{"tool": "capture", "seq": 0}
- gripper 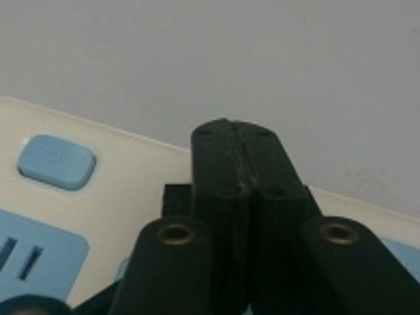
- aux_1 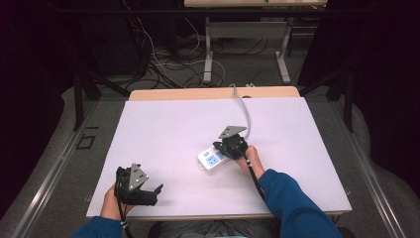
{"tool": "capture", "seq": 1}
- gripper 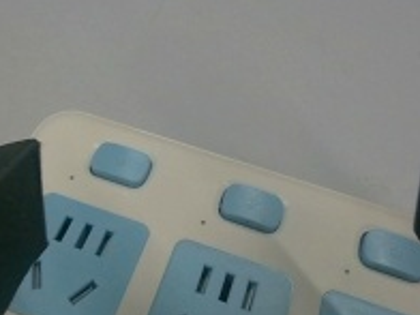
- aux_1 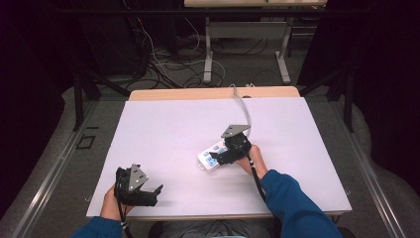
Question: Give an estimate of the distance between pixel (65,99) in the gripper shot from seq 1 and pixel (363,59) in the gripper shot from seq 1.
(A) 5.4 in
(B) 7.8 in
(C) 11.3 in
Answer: A

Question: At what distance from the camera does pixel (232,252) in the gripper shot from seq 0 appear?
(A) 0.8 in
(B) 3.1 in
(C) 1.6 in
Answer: B

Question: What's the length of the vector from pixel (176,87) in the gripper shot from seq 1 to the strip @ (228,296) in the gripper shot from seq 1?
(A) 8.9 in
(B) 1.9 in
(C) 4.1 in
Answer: C

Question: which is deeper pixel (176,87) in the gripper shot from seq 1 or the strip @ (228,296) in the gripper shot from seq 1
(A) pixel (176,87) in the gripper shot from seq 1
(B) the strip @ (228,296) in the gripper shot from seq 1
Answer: A

